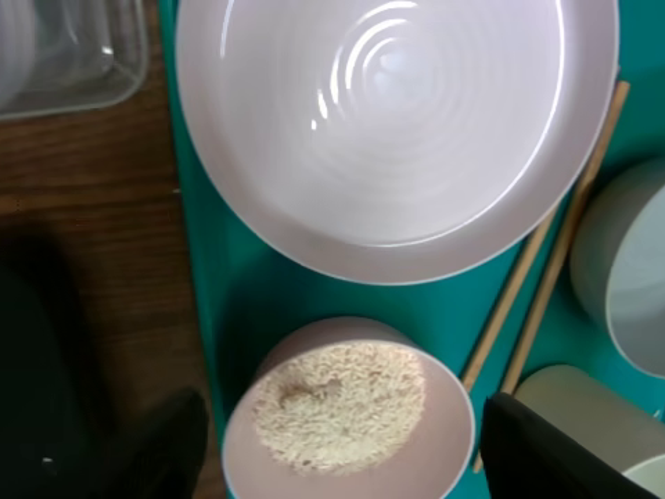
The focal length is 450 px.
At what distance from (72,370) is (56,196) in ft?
0.283

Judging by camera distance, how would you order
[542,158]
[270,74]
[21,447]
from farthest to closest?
[21,447] > [542,158] > [270,74]

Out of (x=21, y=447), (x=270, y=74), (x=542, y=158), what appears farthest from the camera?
(x=21, y=447)

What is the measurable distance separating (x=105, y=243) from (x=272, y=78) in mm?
109

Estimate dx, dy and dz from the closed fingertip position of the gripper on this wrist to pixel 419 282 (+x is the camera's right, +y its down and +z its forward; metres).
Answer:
(0.040, -0.018, 0.122)

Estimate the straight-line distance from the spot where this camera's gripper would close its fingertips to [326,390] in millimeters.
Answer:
147

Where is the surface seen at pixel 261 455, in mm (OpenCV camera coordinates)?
(-38, 109, 238)

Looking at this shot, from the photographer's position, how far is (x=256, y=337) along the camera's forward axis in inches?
9.36

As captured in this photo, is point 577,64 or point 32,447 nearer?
point 577,64

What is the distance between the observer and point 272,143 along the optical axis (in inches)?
7.92

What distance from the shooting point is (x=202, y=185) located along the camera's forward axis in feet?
0.674

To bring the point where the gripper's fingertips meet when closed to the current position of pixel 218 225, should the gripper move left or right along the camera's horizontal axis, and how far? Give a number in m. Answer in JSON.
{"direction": "left", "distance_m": 0.056}

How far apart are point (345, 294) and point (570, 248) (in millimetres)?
127

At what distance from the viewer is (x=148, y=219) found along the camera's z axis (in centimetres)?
21.3

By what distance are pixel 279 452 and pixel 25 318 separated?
14.3 cm

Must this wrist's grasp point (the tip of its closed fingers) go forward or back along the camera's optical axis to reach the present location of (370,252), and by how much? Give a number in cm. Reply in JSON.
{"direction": "forward", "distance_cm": 12.6}

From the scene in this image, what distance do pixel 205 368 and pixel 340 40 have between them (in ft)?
0.576

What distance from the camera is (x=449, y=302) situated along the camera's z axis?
246 millimetres

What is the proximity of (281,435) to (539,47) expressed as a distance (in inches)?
9.07

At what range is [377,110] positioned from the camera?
0.671ft

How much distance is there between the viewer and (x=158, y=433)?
7.3cm

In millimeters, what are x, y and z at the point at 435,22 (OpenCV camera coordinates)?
(45, -99, 195)

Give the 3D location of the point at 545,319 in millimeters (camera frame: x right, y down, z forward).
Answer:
(125, 41, 259)

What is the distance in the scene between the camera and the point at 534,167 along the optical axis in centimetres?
21.8

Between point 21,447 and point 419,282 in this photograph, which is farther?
point 21,447

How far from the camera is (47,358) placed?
224 mm

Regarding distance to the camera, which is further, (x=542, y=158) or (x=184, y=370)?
(x=184, y=370)
